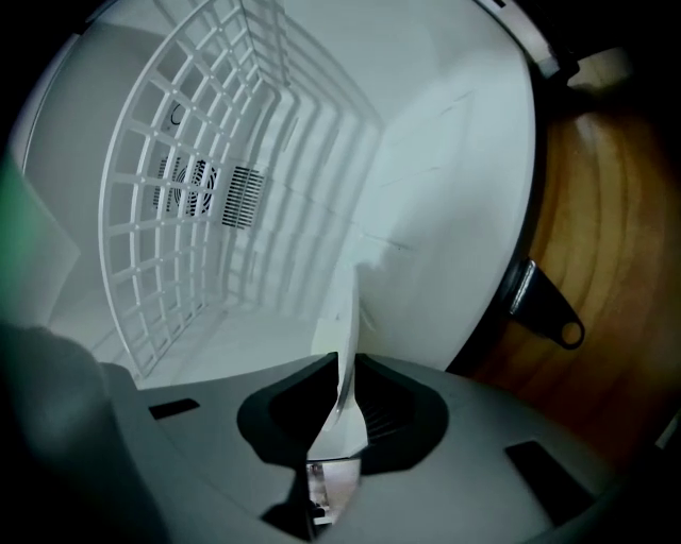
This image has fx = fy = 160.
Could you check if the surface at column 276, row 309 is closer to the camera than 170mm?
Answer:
No.
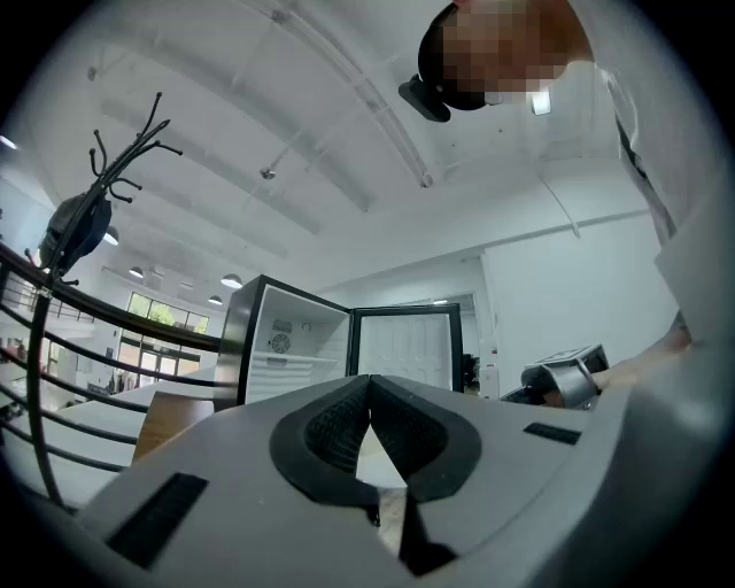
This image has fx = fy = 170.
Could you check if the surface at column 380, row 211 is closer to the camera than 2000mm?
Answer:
No.
